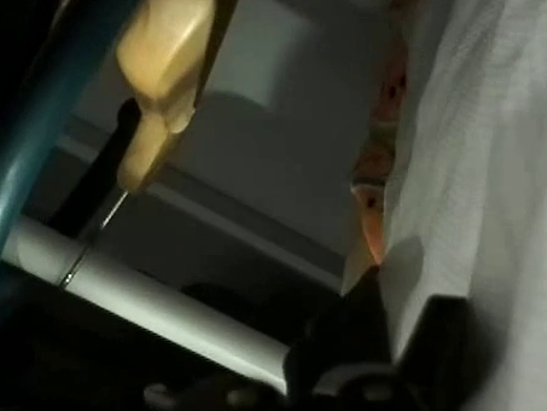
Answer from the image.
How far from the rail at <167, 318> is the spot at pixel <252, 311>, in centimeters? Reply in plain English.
The vector from the spot at pixel <252, 311> to the rail at <167, 318> has a length of 25.0 cm.
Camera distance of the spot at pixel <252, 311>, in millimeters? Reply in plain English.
From where the picture was taken, the spot at pixel <252, 311> is about 698 mm away.
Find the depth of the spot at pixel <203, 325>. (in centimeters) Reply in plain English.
In this image, the depth of the spot at pixel <203, 325> is roughly 45.6 cm.
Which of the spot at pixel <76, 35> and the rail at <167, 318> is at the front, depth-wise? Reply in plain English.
Weighing the spot at pixel <76, 35> against the rail at <167, 318> for camera distance, the nearer is the spot at pixel <76, 35>.
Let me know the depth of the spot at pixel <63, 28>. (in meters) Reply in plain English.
From the viewpoint of this photo, the spot at pixel <63, 28> is 0.272 m away.
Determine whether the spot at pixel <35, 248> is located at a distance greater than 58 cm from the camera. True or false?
False
